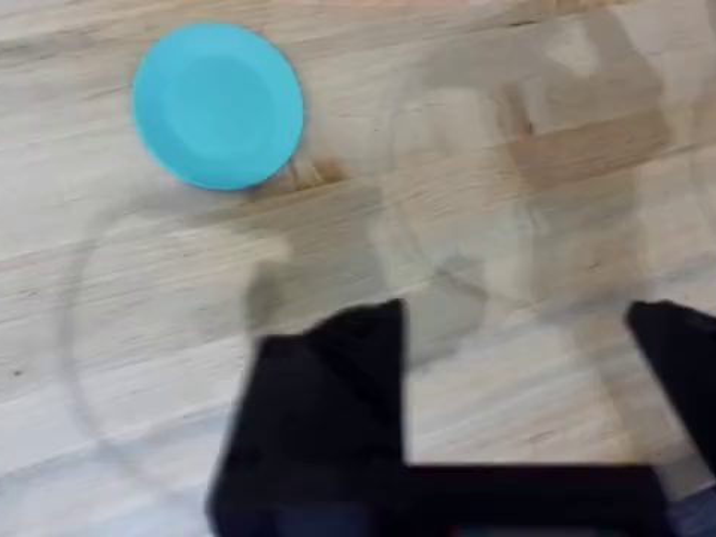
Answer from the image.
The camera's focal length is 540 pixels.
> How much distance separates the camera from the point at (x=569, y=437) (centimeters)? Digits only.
46
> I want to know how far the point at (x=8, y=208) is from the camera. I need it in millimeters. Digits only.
376
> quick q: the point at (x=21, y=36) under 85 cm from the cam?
Yep.
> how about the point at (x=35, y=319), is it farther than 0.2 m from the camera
Yep.
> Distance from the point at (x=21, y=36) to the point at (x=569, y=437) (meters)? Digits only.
0.51
